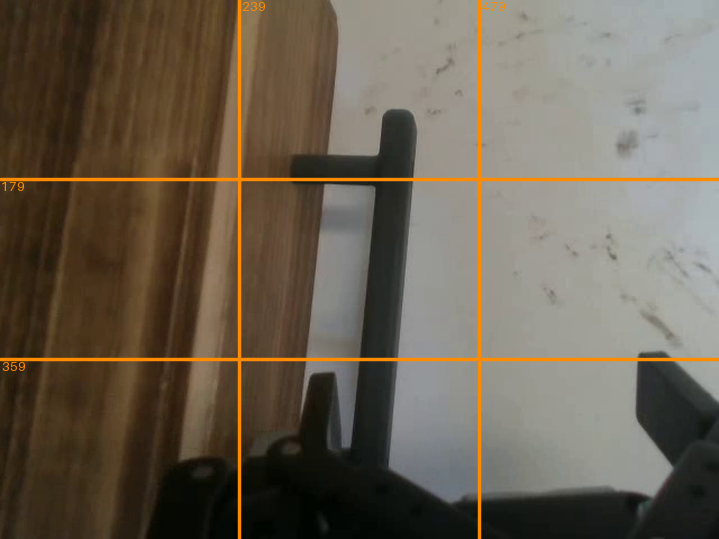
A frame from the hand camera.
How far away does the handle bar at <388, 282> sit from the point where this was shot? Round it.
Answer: The camera's distance to the handle bar at <388, 282> comes out to 0.30 m.
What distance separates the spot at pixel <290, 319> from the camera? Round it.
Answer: Looking through the camera, the spot at pixel <290, 319> is about 0.33 m away.
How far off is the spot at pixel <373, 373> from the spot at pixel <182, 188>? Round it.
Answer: The real-world distance between the spot at pixel <182, 188> and the spot at pixel <373, 373> is approximately 0.12 m.
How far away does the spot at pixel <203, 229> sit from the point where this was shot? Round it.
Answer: The spot at pixel <203, 229> sits 0.24 m from the camera.
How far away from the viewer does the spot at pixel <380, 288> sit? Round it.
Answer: Along the camera's viewing axis, the spot at pixel <380, 288> is 0.30 m out.
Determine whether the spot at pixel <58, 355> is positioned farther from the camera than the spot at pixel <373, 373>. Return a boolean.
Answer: false
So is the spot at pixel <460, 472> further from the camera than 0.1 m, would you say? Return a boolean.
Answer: true
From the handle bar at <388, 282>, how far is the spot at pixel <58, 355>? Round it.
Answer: Measured point to point, the handle bar at <388, 282> and the spot at pixel <58, 355> are 0.13 m apart.
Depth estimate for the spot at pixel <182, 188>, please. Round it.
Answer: The depth of the spot at pixel <182, 188> is 0.24 m.
